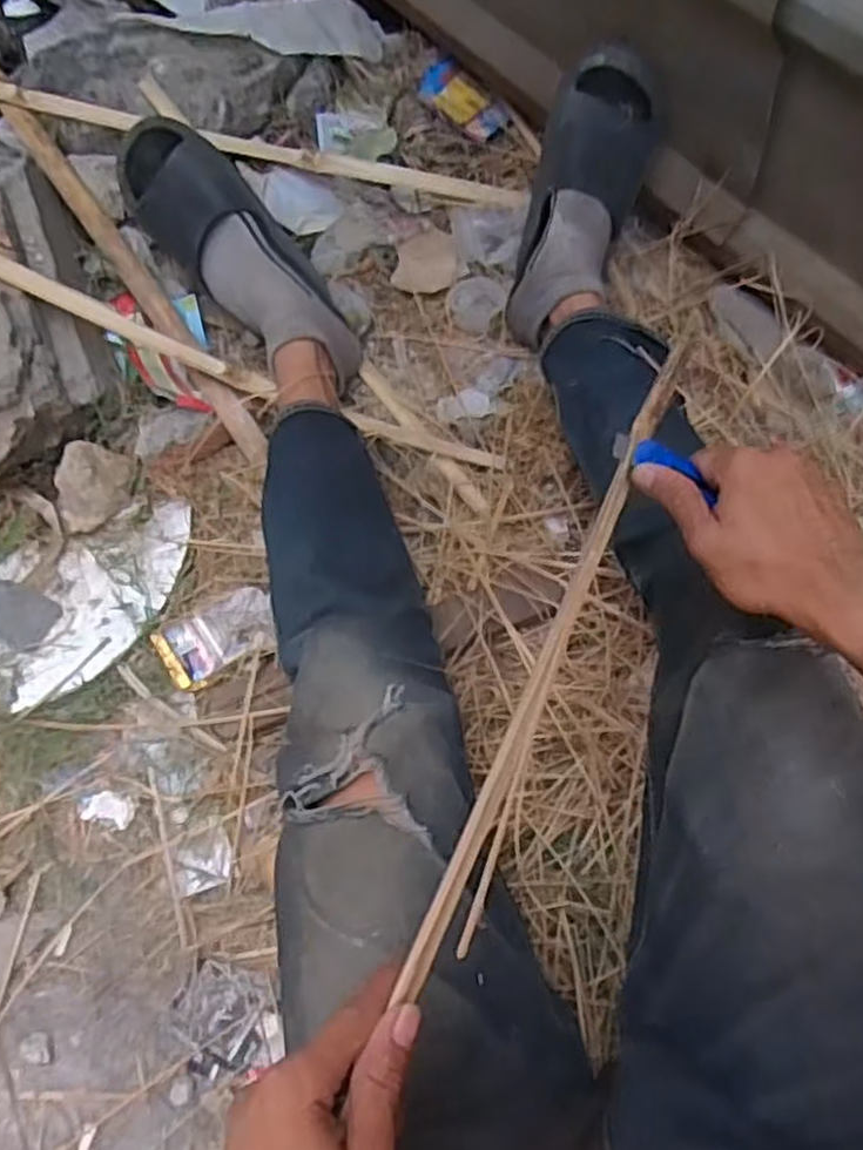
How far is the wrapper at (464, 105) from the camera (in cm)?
107.9
